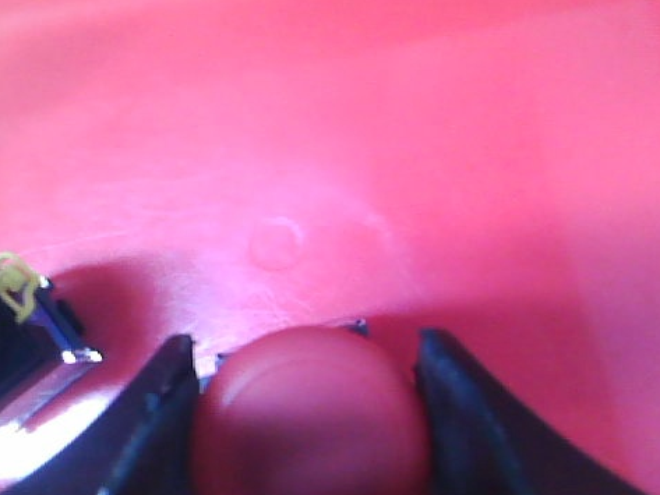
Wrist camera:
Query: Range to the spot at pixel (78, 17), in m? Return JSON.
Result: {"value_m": 0.210}
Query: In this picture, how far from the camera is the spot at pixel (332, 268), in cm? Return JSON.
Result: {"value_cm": 19.2}
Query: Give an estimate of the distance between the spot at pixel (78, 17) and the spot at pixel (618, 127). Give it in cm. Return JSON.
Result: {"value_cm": 16.5}
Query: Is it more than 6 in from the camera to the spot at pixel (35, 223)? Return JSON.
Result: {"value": true}
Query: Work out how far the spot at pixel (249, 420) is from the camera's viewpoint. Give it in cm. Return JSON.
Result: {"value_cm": 9.9}
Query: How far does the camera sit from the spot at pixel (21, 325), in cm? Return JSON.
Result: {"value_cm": 15.8}
